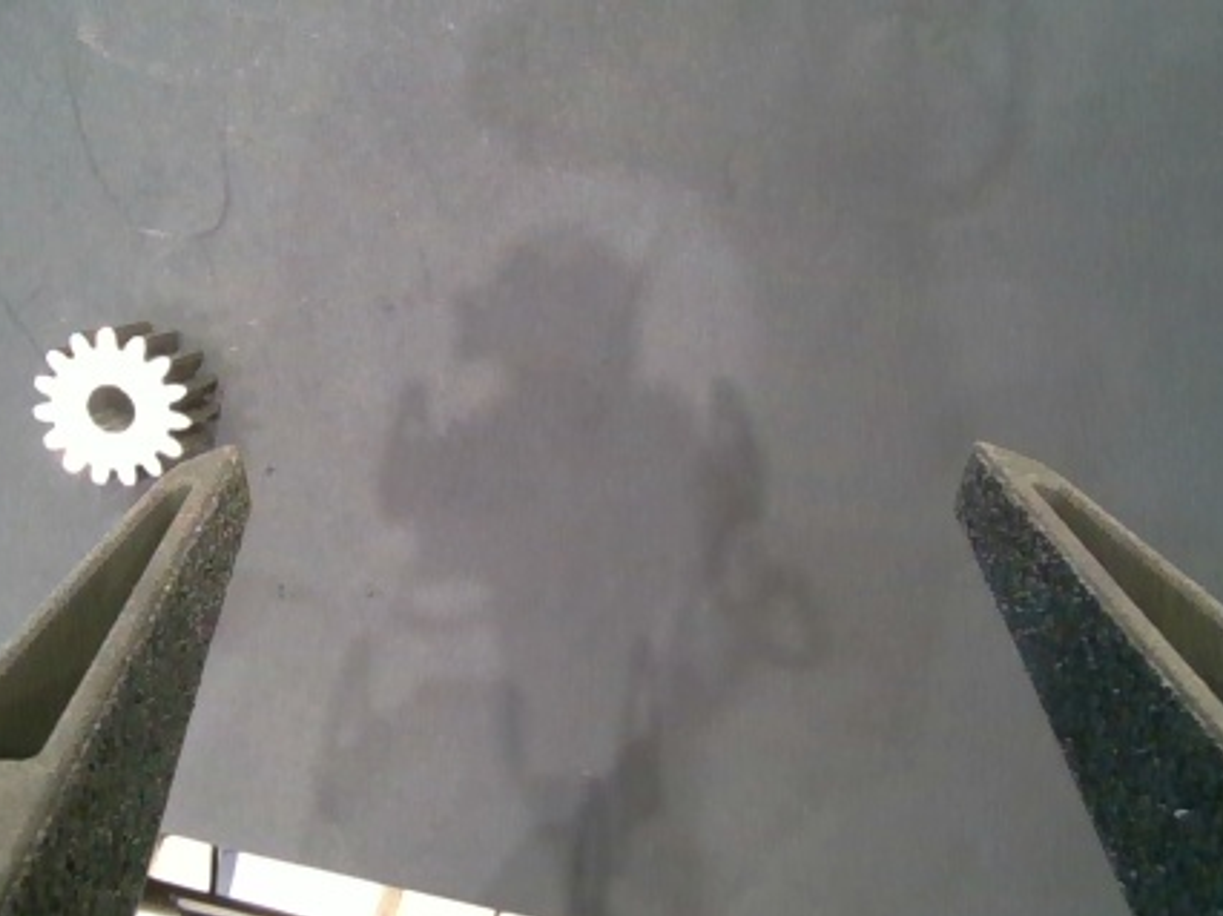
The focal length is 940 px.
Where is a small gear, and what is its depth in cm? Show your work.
Pixel: (133, 391)
Edge pixels: (41, 404), (216, 404)
Span in pixels = 216 − 41 = 175 px
Real span ≈ 5.4 cm
Distance from the camera = focal length × real span ÷ span in pixels = 940 × 5.4 ÷ 175 = 29.0 cm
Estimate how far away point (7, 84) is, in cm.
30.0
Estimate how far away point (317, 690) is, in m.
0.354
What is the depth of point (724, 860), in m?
0.369
